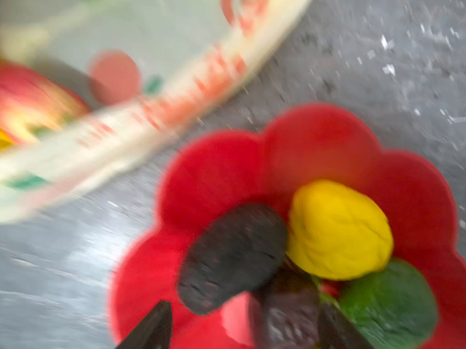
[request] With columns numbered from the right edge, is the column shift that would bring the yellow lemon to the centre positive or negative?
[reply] positive
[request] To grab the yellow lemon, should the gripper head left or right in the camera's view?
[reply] right
